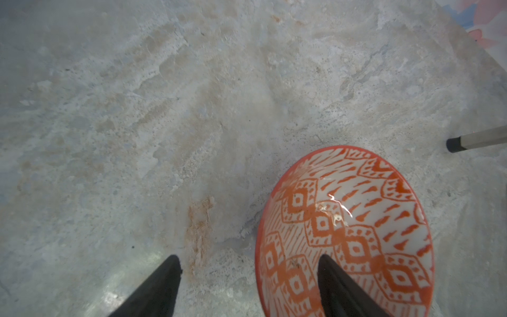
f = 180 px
The red-orange patterned bowl at (344,208) lies to the gripper's right.
Along where the gripper points, the separation between its tips and the red-orange patterned bowl at (344,208) is 5.5 cm.
